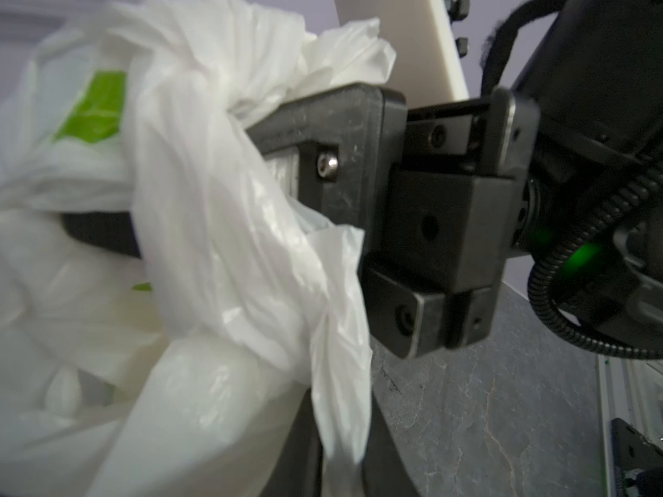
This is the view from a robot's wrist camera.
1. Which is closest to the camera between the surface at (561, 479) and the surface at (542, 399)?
surface at (561, 479)
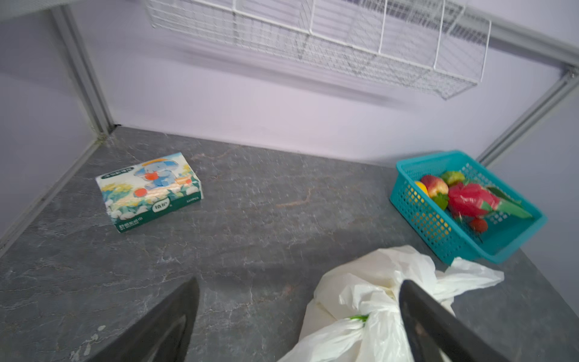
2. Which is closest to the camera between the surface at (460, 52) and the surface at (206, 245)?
surface at (206, 245)
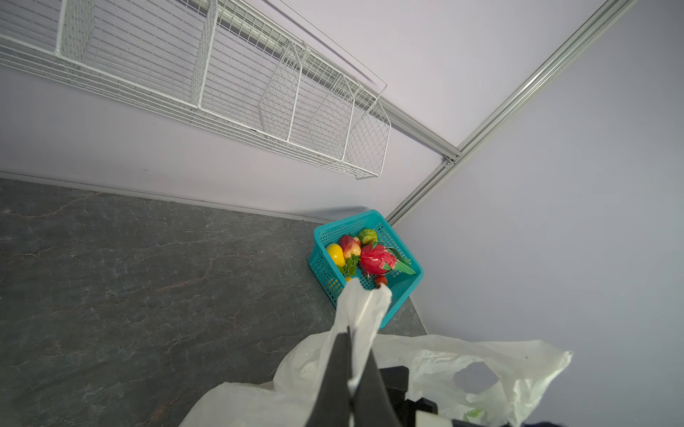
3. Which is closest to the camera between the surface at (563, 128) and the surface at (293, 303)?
surface at (293, 303)
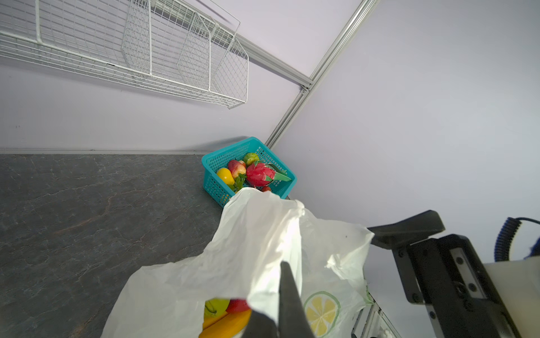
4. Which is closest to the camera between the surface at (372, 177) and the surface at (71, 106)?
surface at (71, 106)
